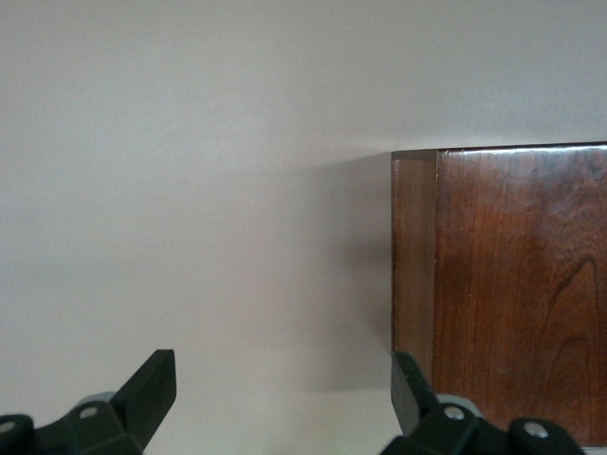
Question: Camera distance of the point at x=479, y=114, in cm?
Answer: That's 55.3 cm.

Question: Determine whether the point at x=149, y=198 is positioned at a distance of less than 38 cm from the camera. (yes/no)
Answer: no

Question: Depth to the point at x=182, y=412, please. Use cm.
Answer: About 66.3 cm.

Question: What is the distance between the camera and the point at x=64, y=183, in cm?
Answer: About 58.5 cm.

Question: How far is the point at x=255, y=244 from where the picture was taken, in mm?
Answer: Estimated at 600 mm.

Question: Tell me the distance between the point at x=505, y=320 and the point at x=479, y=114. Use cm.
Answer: Roughly 32.2 cm in a straight line.

